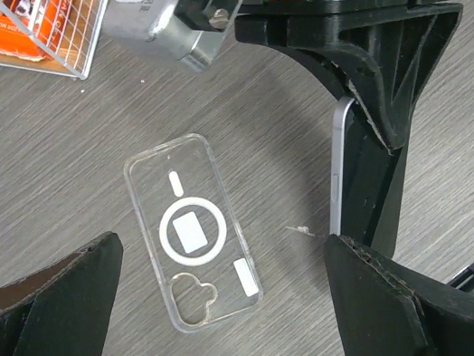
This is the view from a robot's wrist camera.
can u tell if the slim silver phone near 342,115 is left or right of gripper The answer is right.
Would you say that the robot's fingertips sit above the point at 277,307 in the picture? Yes.
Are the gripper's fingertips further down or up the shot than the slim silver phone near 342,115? In the shot, the gripper's fingertips appear further down.
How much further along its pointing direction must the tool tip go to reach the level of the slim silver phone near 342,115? 7.8 cm in the pointing direction.
